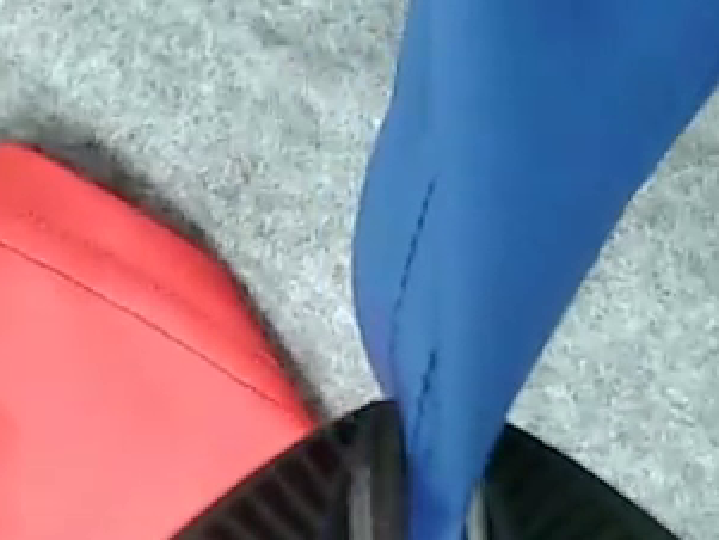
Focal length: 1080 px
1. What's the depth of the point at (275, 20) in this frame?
~19.4 centimetres
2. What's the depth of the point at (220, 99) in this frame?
~20.1 centimetres
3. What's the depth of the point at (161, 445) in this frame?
~21.5 centimetres
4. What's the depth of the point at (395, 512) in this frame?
~12.4 centimetres
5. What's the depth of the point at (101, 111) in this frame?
~20.4 centimetres
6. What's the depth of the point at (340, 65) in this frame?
~19.6 centimetres
